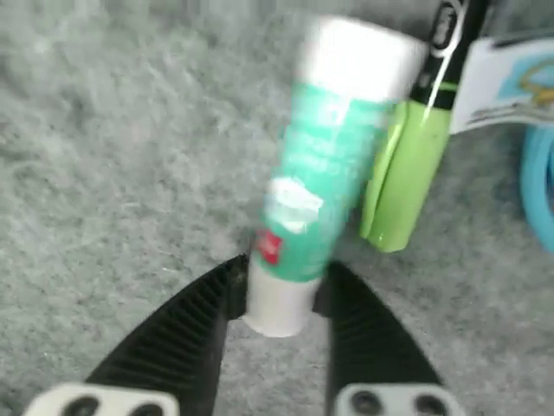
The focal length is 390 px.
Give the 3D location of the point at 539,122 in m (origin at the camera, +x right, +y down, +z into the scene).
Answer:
(0.062, -0.021, 0.096)

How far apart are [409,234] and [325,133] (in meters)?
0.041

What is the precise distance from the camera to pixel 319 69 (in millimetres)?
85

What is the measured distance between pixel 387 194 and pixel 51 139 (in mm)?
91

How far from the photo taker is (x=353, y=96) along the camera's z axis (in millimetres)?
85

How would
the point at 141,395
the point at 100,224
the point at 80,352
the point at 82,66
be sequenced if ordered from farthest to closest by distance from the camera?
the point at 80,352, the point at 100,224, the point at 82,66, the point at 141,395

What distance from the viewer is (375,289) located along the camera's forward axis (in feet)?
0.417

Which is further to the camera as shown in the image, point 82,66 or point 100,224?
point 100,224

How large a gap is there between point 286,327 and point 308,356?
30 mm

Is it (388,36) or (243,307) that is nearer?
(388,36)

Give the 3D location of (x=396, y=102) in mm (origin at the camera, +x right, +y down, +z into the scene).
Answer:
(26, -24, 90)

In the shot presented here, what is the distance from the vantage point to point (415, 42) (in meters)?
0.081

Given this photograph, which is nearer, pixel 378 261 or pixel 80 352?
pixel 378 261

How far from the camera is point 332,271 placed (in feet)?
0.391

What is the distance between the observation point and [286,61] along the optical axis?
0.093 metres

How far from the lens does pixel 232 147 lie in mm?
104

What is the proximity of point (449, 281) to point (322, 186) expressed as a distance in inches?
2.32

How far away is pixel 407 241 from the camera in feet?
0.362

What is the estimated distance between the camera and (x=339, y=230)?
0.108 metres

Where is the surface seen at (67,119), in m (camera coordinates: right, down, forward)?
(-0.056, -0.023, 0.102)

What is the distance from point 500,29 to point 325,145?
4.8 centimetres

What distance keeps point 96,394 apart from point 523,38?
4.54 inches

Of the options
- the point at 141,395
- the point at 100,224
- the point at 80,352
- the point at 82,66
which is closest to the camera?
the point at 141,395
